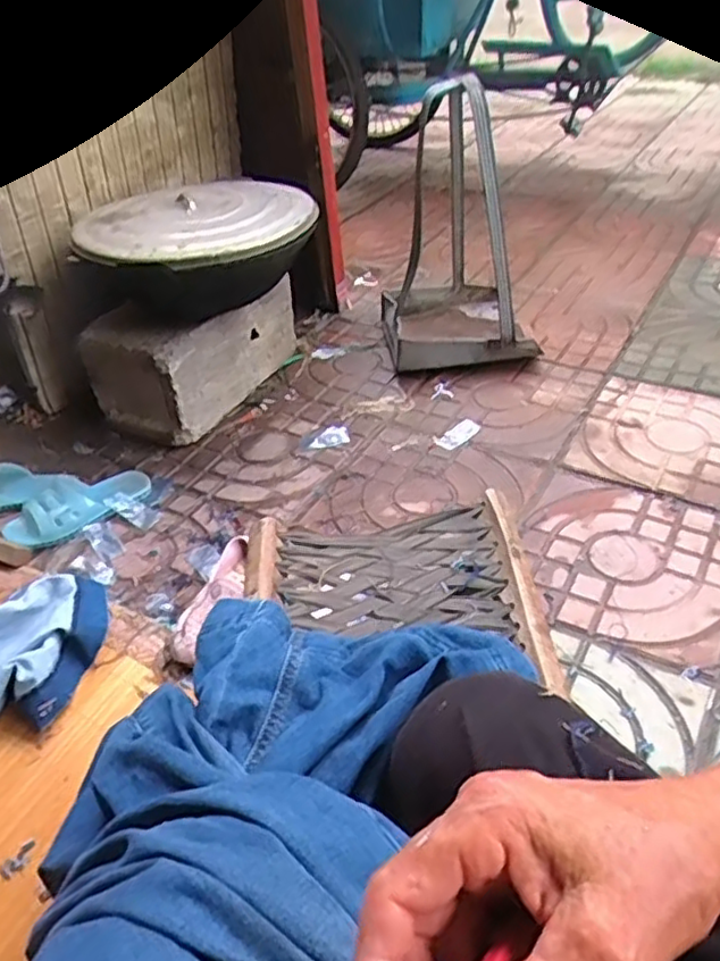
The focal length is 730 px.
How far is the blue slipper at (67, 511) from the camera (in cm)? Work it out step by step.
Opposite edges: (0, 484), (151, 492)
True span across the view ≈ 23.4 cm
Span in pixels = sqrt((151 - 0)^2 + (492 - 484)^2) = 151 px
Depth = focal length * true span / span in pixels = 730 * 23.4 / 151 = 113.1 cm
